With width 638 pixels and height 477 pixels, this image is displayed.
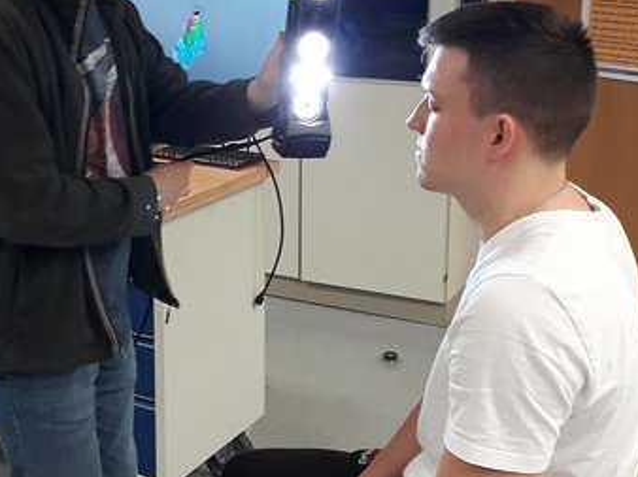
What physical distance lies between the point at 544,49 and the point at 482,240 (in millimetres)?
235

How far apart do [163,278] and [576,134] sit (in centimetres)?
74

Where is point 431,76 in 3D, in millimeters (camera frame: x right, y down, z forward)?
(128, -185, 1196)

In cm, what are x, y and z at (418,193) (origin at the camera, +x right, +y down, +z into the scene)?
(31, -14, 333)

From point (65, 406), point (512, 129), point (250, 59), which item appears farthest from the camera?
point (250, 59)

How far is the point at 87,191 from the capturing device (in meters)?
1.38

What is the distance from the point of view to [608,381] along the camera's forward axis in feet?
3.58

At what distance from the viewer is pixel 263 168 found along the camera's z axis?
7.50 ft

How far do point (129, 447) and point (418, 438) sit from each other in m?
0.59

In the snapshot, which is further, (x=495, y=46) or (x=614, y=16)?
(x=614, y=16)

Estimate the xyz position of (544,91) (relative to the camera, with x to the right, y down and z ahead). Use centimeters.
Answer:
(25, -16, 114)

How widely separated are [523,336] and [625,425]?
0.62 feet

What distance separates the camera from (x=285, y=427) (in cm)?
275

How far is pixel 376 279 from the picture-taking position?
11.4 ft

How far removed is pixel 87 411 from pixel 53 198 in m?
0.35

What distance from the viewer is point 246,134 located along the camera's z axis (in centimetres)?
174

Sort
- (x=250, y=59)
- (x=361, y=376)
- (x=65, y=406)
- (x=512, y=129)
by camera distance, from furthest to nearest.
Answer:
(x=361, y=376) > (x=250, y=59) > (x=65, y=406) > (x=512, y=129)

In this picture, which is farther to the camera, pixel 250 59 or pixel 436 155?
pixel 250 59

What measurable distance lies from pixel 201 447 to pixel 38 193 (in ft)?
3.64

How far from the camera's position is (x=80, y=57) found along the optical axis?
1.44 m

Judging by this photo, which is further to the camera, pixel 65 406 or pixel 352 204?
pixel 352 204

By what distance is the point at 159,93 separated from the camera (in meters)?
1.69

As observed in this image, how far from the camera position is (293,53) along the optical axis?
5.18 feet
